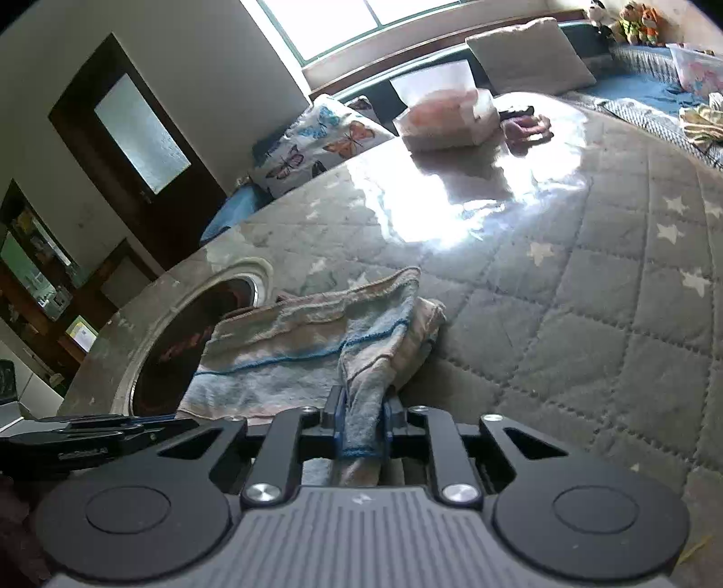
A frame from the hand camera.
Question: The spot at pixel <149, 218> is less than 5 meters from camera, true? Answer yes or no.
Answer: yes

Question: What is the Euclidean distance between the spot at pixel <332, 35> and the spot at pixel <649, 324> (m)? Leave out the unit.
Answer: 2.77

Question: Looking at this photo, is the spot at pixel <118, 140> or the spot at pixel <249, 444> farther from where the picture was taken?
Answer: spot at pixel <118, 140>

Question: From where this photo was taken, how far away is the spot at pixel <284, 98> (m)? Leave out the unit.
Answer: 1.65

Question: For the log: distance between the spot at pixel <249, 444> and the spot at pixel <118, 140> (m)? Leave out the unit.
Answer: 2.97

